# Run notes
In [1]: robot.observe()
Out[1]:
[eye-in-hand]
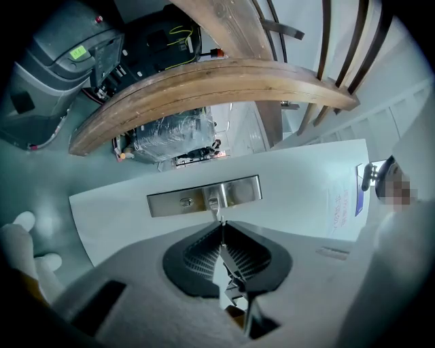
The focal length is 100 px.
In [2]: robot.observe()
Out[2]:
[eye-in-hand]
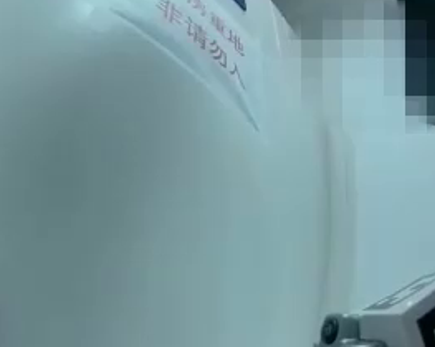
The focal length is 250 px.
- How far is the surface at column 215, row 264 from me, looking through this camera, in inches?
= 12.2
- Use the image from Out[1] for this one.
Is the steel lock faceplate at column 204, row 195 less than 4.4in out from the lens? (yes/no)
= no
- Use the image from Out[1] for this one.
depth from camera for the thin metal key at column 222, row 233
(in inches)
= 4.0
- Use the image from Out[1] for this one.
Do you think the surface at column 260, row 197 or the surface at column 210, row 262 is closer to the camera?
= surface at column 210, row 262
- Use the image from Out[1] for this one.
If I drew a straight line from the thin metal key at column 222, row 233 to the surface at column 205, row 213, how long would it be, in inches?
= 7.3
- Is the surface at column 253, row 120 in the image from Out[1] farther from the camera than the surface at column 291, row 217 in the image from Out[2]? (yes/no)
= yes
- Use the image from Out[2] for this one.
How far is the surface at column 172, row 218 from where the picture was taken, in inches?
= 10.3
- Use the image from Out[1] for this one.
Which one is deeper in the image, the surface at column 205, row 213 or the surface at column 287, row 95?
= surface at column 287, row 95
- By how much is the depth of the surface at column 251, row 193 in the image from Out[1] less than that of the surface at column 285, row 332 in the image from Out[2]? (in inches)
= 7.6
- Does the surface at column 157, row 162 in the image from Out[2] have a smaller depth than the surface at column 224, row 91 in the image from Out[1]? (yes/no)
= yes
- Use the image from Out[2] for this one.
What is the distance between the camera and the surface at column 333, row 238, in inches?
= 28.5
